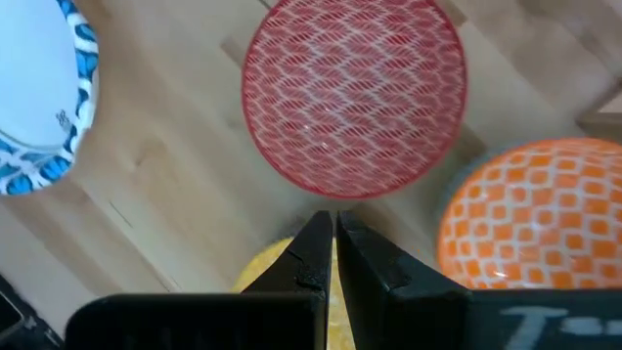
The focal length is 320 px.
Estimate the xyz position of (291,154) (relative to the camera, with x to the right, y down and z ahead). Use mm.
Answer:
(-11, -12, 185)

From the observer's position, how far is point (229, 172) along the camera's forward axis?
9.97 inches

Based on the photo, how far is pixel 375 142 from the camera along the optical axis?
175 millimetres

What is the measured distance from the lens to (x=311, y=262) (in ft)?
0.23

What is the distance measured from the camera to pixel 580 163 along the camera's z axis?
0.493 ft

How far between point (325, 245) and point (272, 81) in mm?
125

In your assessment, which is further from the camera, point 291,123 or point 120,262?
point 120,262

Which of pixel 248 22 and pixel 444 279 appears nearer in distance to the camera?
pixel 444 279

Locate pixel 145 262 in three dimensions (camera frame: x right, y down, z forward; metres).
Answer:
(-0.149, 0.079, 0.284)

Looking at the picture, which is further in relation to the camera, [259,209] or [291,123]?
[259,209]

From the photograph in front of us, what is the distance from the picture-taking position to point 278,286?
2.35 inches

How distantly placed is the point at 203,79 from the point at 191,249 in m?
0.14

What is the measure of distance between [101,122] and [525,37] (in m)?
0.32

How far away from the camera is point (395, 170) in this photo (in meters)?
0.17

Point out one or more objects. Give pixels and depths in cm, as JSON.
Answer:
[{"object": "pink bowl", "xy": [354, 97], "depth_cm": 17.4}]

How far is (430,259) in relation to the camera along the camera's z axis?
0.24 meters

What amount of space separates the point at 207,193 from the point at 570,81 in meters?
0.27

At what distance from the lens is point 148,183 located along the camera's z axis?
0.27m
